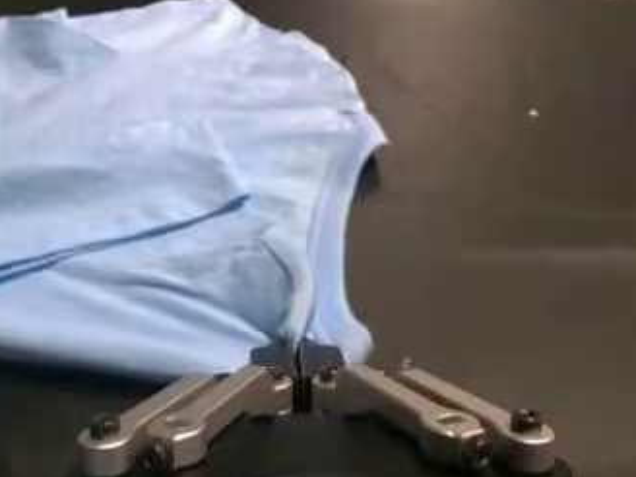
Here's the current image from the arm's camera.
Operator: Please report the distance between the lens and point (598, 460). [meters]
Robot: 0.220 m
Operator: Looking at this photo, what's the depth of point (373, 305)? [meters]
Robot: 0.267 m
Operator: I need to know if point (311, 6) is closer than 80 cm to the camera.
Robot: Yes
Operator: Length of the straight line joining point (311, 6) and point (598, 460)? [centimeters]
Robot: 41.9 cm
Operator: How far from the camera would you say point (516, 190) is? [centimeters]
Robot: 33.6 cm
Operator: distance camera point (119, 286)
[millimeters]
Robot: 257 mm
